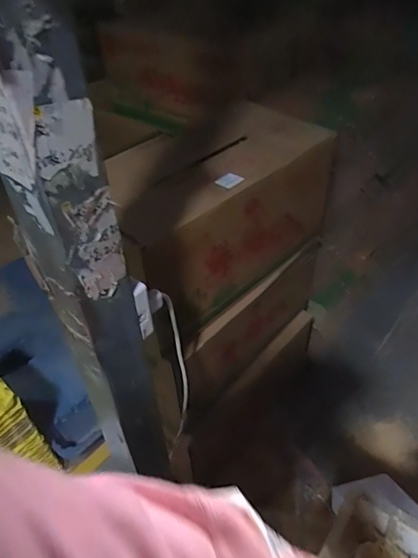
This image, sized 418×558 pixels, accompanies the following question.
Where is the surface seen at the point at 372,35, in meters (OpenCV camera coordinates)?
(0.438, -0.649, 1.172)

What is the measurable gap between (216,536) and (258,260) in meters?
0.85

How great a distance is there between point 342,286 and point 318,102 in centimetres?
69.3

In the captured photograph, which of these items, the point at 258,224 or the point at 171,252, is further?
the point at 258,224

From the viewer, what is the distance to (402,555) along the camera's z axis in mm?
612

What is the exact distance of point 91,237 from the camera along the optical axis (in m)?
0.49

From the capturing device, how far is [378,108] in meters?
1.28

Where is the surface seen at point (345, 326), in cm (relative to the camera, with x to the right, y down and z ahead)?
(49.7, 17.3, 160.2)

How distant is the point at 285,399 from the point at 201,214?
781 mm

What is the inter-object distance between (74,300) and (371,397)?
1.27 meters

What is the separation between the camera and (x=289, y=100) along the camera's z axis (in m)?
1.10

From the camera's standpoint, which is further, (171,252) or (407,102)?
(407,102)

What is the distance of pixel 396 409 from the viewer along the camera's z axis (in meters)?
1.46

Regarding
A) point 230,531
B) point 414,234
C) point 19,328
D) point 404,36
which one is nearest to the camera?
point 230,531

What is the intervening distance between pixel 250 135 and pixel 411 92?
64.5 cm

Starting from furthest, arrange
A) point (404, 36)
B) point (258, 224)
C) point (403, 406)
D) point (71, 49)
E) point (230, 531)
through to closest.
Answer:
point (403, 406) > point (404, 36) > point (258, 224) > point (71, 49) > point (230, 531)

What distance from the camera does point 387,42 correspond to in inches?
45.37

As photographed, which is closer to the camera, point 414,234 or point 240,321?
point 240,321

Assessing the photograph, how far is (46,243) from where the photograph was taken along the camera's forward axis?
0.47 meters

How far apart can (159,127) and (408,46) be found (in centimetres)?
70.5

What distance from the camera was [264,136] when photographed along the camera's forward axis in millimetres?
1028

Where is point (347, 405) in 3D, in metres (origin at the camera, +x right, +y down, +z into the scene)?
(0.468, 0.425, 1.482)

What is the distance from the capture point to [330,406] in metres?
1.47
